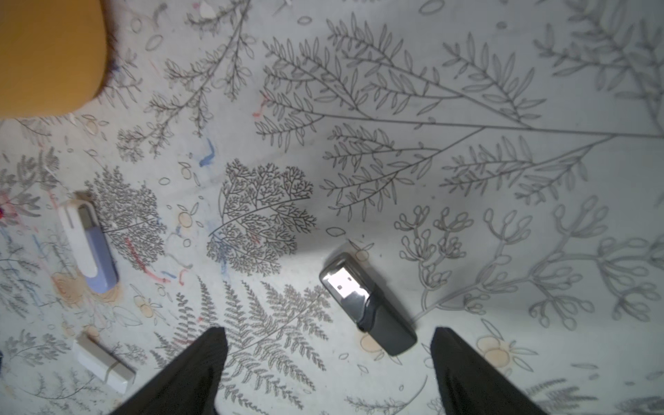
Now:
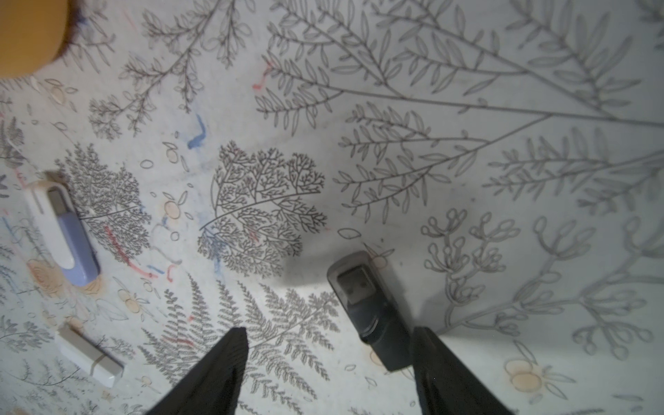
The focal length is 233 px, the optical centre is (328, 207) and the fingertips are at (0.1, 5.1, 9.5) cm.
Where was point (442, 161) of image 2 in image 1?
[406, 167]
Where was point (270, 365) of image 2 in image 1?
[272, 360]
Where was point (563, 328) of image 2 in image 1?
[520, 304]
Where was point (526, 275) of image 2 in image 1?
[483, 259]
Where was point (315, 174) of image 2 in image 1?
[305, 182]
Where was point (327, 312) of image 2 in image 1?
[320, 304]
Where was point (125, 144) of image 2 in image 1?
[146, 165]
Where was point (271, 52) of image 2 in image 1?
[267, 87]
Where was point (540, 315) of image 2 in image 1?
[499, 294]
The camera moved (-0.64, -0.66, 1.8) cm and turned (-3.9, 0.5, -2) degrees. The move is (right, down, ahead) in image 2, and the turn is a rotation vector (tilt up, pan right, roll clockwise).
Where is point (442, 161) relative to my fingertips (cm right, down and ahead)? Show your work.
In image 1: (406, 167)
Lens distortion: small
With the camera's turn undone = (406, 167) rotated by (3.9, -0.5, 2) degrees = (406, 153)
Disparity in x = 406 - 442 = -36 px
Pixels from centre = 406 - 328 = 78 px
Depth = (focal length · move right - pixels from centre · move ahead) / disparity = (233 · (-0.64) - 78 · 1.8) / (-36) = (-149.12 - 140.4) / (-36) = -289.52 / (-36) = 8.0 cm
Right of the camera = (x - centre x) · depth / focal length = (442 - 328) · 8.0 / 233 = 3.9 cm
Down from the camera = (y - centre y) · depth / focal length = (161 - 207) · 8.0 / 233 = -1.6 cm
Offset = (right, down, depth) - fingertips = (3.9, -1.6, 8.0) - (0.1, 5.1, 9.5) = (3.8, -6.7, -1.5) cm
Would closing now pinch that exact spot? no
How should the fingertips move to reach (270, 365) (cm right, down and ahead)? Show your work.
In image 1: (272, 360)
Lens distortion: small
With the camera's turn undone = (272, 360) rotated by (3.9, -0.5, 2) degrees = (267, 337)
Disparity in y = 337 - 365 = -28 px
Pixels from centre = 337 - 207 = 130 px
Depth = (focal length · move down - pixels from centre · move ahead) / disparity = (233 · (-0.66) - 130 · 1.8) / (-28) = (-153.78 - 234) / (-28) = -387.78 / (-28) = 13.8 cm
Right of the camera ≈ -3.5 cm
Down from the camera ≈ 8.7 cm
Offset = (right, down, depth) - fingertips = (-3.5, 8.7, 13.8) - (0.1, 5.1, 9.5) = (-3.6, 3.6, 4.3) cm
Would closing now pinch that exact spot? no
